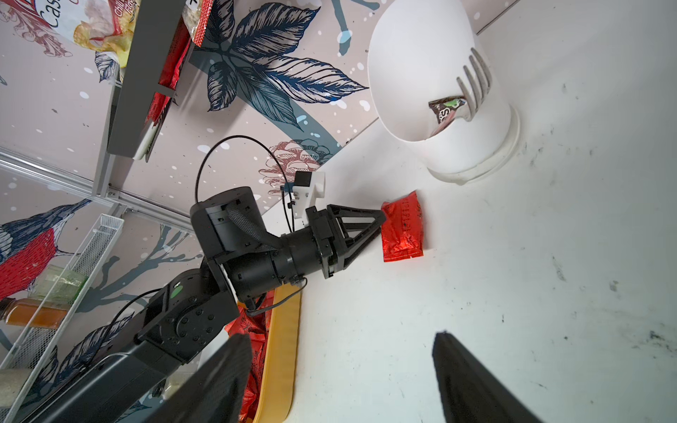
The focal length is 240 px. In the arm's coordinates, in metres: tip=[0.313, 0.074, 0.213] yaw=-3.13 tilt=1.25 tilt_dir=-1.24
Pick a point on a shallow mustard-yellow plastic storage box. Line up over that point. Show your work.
Shallow mustard-yellow plastic storage box: pixel (276, 395)
Going straight down, the gripper lands at: (500, 379)
Error right in the image ≈ -0.299 m
Error up in the image ≈ -0.009 m
Image right, in the arm's axes = (cos(yaw), sin(yaw)) = (cos(-3.13), sin(-3.13)) = (-1.000, -0.012)
Image up, in the arm's axes = (-sin(yaw), cos(yaw)) = (0.012, -1.000)
Move = error right × image right + error up × image up = -0.299 × (-1.000, -0.012) + (-0.009) × (0.012, -1.000) = (0.299, 0.013) m
Target = tip + move = (0.313, 0.074) + (0.299, 0.013) = (0.612, 0.087) m
Length of the move = √(0.299² + 0.013²) = 0.299 m
Lined up to begin with (within 0.02 m)? 0.299 ≥ 0.02, so no
